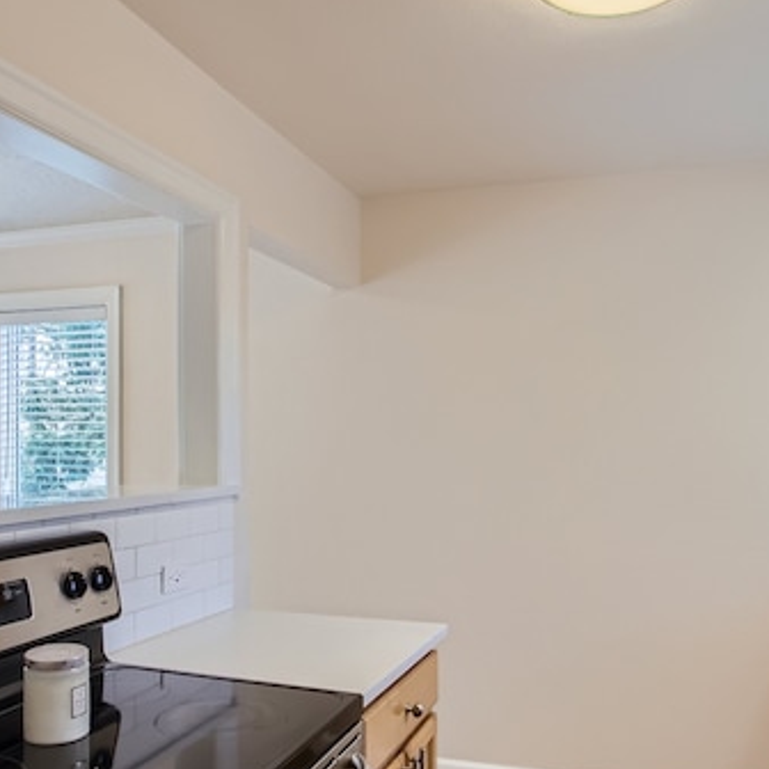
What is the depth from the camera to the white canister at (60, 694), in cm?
123.3
